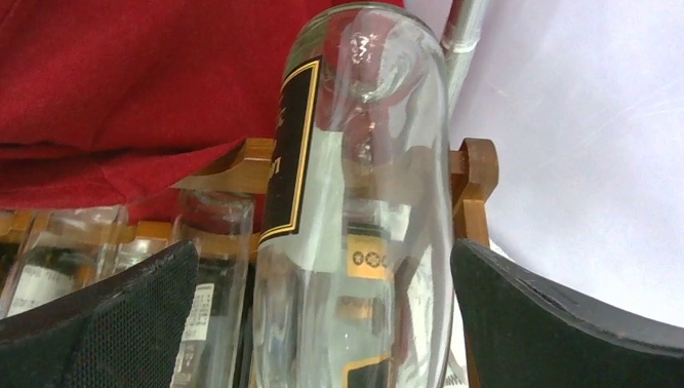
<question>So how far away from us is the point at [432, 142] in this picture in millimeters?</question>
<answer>189 millimeters.</answer>
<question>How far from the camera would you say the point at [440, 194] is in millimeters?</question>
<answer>186 millimeters.</answer>
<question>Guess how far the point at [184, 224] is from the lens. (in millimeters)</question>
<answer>303 millimeters.</answer>
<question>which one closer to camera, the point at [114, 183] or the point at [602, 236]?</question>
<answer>The point at [114, 183].</answer>
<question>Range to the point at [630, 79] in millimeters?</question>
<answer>302 millimeters.</answer>
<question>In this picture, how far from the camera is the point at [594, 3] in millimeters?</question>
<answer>294 millimeters.</answer>
